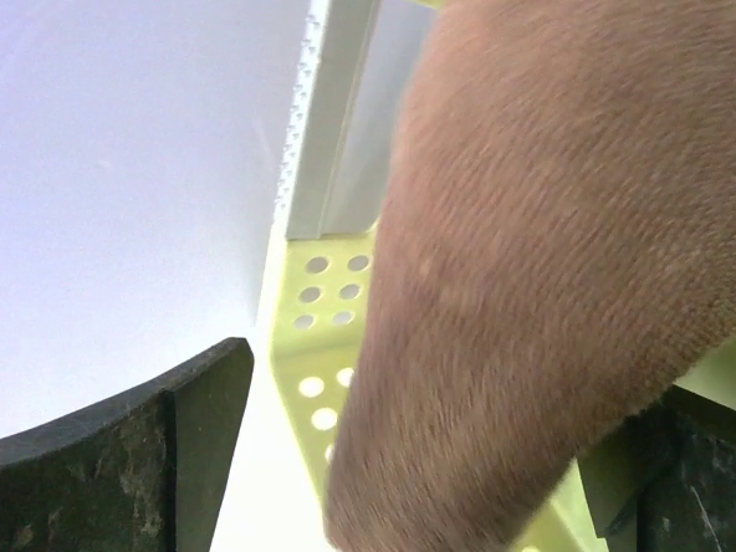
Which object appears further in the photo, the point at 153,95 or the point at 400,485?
the point at 153,95

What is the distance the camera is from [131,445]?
0.092 m

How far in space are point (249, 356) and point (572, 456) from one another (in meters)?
0.091

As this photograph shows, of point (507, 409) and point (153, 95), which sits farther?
point (153, 95)

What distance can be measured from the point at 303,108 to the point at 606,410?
115 mm

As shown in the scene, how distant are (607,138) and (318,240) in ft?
0.398

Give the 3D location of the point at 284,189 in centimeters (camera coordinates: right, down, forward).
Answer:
(-2.6, -2.8, 17.7)

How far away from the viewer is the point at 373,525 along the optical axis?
0.114 meters

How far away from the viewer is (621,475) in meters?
0.101

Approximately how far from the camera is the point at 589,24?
0.083 metres

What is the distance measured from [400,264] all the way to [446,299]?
0.039 ft

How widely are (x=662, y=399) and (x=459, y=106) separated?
63 millimetres

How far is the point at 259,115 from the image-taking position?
0.197 meters

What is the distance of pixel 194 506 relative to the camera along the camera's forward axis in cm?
11.5

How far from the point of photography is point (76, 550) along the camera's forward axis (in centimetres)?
7.9

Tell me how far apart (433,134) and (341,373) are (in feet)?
0.425

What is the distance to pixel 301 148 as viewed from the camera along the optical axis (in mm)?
165

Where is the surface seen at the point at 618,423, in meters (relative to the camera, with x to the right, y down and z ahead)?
(0.045, 0.027, 0.092)

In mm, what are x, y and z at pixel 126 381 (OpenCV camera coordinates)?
(-105, 46, 249)

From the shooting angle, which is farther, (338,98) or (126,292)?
(126,292)

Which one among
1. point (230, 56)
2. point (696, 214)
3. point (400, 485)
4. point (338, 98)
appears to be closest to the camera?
point (696, 214)

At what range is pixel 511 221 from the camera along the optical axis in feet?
0.296

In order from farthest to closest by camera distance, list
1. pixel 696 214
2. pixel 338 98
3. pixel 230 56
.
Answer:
pixel 230 56 → pixel 338 98 → pixel 696 214
